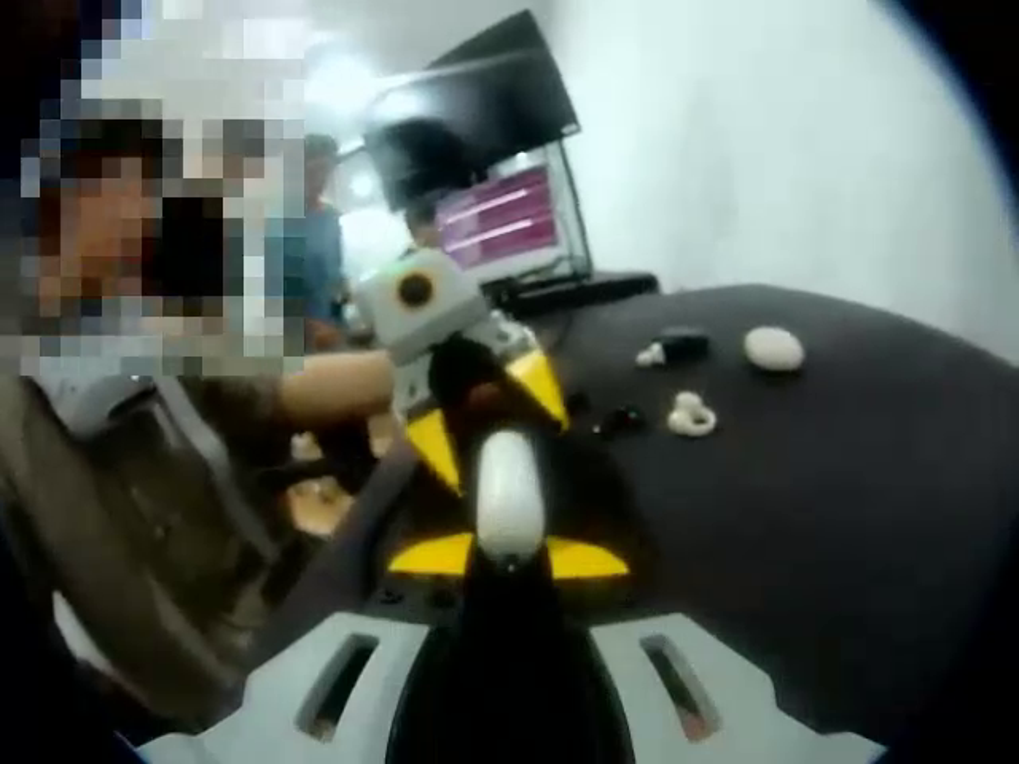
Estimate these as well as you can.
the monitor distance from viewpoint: 77 centimeters
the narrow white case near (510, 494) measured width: 2 centimeters
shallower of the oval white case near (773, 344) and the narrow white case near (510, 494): the narrow white case
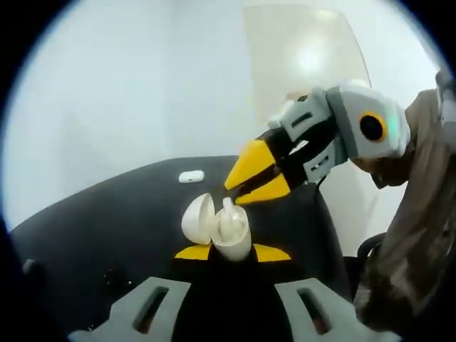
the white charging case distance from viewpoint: 10 centimeters
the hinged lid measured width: 2 centimeters
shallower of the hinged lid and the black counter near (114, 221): the hinged lid
